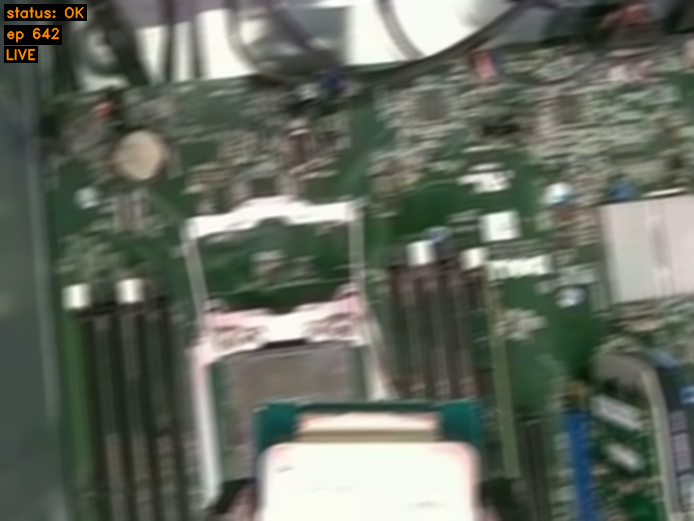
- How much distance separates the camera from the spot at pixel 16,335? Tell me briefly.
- Roughly 269mm from the viewpoint.
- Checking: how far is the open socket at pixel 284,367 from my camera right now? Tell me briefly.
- It's about 312mm away.
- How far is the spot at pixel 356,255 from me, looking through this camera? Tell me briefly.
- 316mm, roughly.
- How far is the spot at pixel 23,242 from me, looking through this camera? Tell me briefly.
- Maybe 285mm.
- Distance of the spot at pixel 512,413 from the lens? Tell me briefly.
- Looks like 323mm.
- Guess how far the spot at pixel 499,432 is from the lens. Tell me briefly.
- I'd estimate 320mm.
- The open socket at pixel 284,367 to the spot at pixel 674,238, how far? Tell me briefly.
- 171mm
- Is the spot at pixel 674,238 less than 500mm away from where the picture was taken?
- yes
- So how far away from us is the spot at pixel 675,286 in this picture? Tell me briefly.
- It's about 317mm away.
